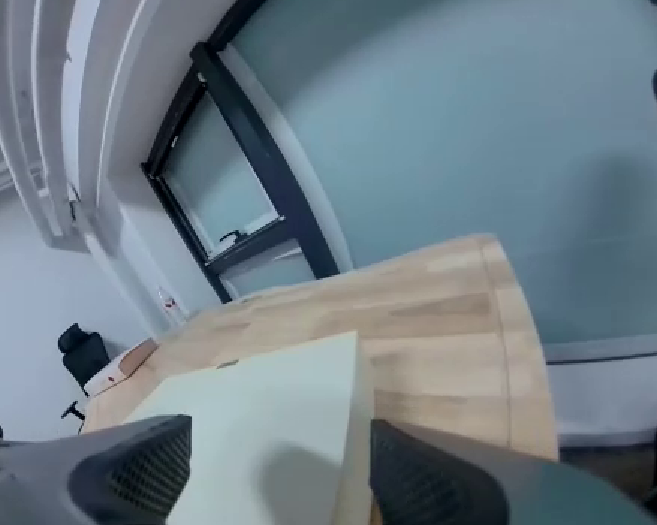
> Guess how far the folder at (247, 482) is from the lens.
The folder at (247, 482) has a depth from the camera of 9 cm.
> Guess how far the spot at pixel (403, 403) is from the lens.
The spot at pixel (403, 403) has a depth from the camera of 17 cm.
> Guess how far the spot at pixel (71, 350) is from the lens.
The spot at pixel (71, 350) has a depth from the camera of 109 cm.
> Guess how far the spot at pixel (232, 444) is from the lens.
The spot at pixel (232, 444) has a depth from the camera of 12 cm.
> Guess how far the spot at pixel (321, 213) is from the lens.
The spot at pixel (321, 213) has a depth from the camera of 97 cm.
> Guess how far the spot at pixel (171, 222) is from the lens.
The spot at pixel (171, 222) has a depth from the camera of 135 cm.
